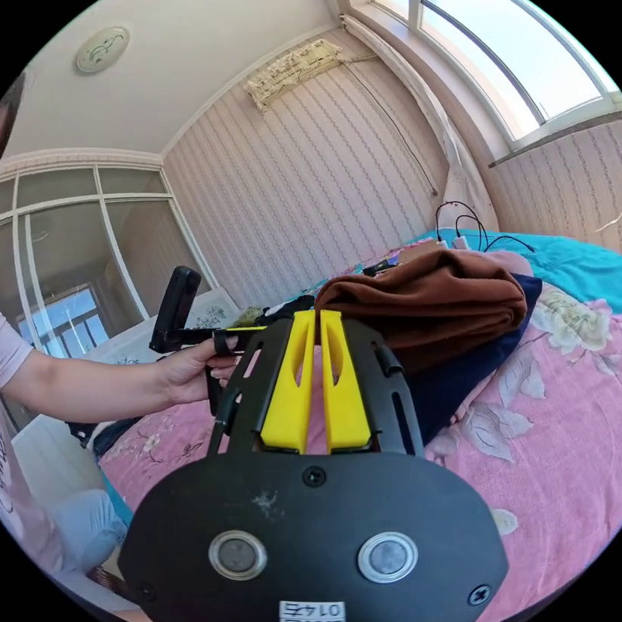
Depth to pixel (273, 125), please.
Around 1.55 m
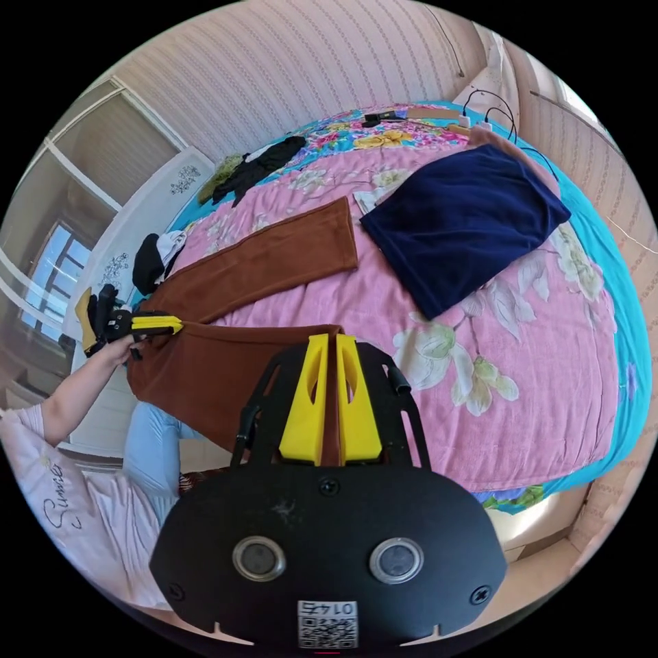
Depth to pixel (284, 413), please.
Around 0.07 m
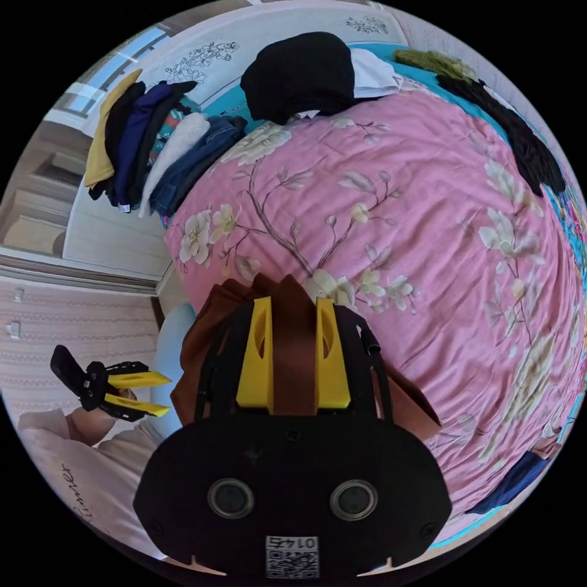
Depth to pixel (221, 206), please.
Around 0.27 m
